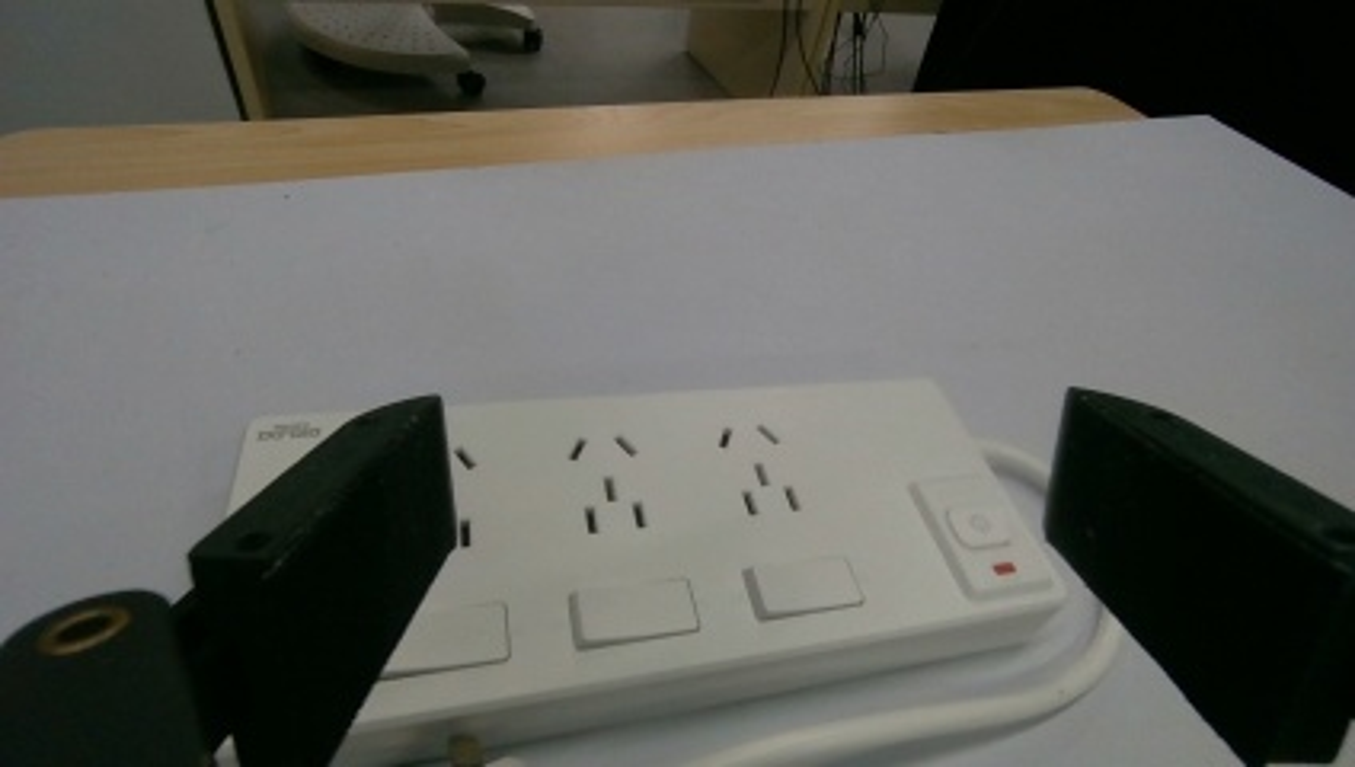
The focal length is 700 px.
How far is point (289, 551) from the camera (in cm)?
6.3
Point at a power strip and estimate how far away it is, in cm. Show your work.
Pixel: (749, 541)
Edges: (653, 398), (706, 703)
Apparent size = sqrt((706 - 653)**2 + (703 - 398)**2) = 310 px
True size ~ 8.6 cm
Depth = focal length * true size / apparent size = 700 * 8.6 / 310 = 19.4 cm
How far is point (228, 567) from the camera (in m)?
0.060
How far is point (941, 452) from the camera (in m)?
0.218
